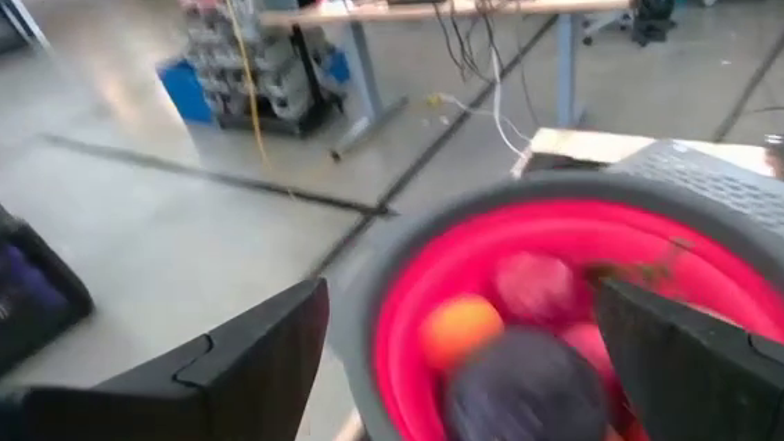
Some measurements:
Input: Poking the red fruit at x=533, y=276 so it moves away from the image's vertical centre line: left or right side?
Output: Left
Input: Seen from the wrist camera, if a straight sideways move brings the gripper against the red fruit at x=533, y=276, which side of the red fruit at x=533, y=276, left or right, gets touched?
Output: Left
